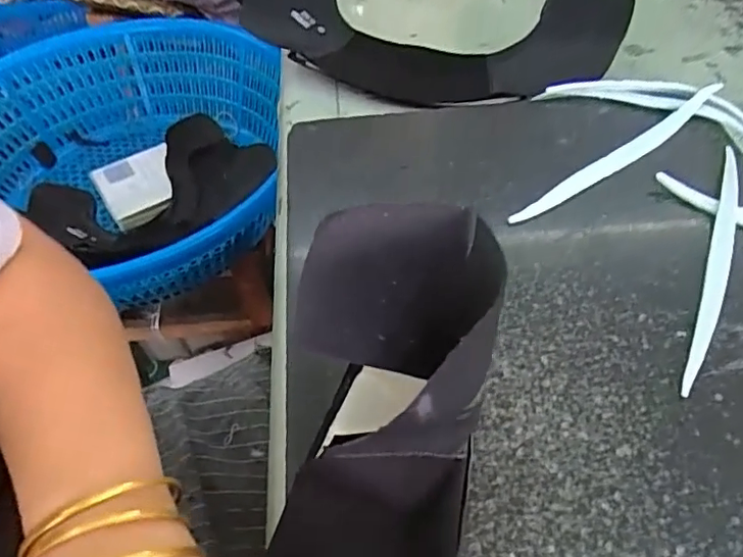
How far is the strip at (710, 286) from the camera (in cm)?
32.7
